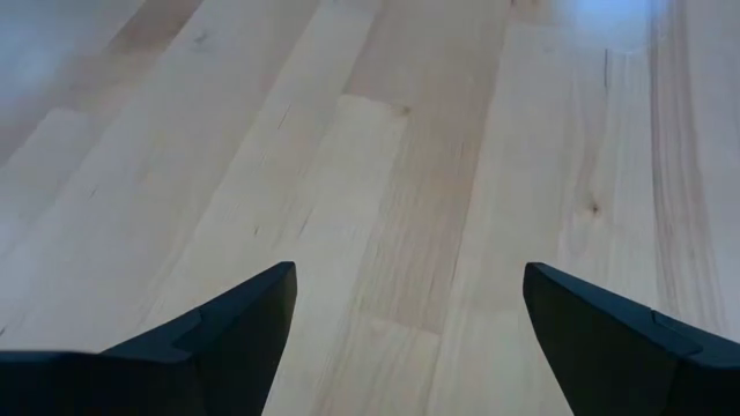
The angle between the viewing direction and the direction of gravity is 27 degrees.
